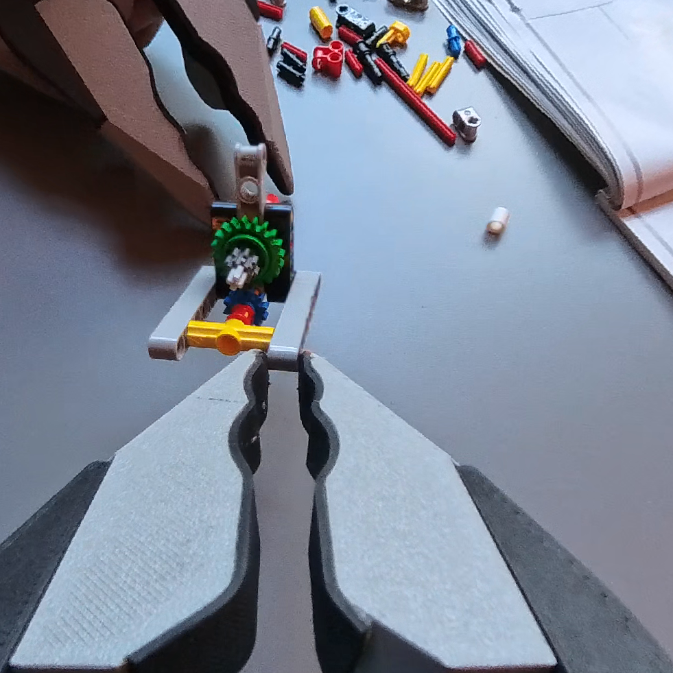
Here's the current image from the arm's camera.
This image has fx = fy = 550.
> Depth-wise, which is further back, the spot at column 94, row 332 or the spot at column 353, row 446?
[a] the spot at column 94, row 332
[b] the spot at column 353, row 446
a
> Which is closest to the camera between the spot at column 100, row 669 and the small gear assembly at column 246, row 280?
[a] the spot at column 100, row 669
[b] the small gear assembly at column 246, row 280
a
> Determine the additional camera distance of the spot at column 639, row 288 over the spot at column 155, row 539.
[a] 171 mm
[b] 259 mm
a
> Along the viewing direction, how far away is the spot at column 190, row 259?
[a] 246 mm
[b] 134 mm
a
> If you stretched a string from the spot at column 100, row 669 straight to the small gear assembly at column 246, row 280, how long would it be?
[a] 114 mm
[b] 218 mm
a
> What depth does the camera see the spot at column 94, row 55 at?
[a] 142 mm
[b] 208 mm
b
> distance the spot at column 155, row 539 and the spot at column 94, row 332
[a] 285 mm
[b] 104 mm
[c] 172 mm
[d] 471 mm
c
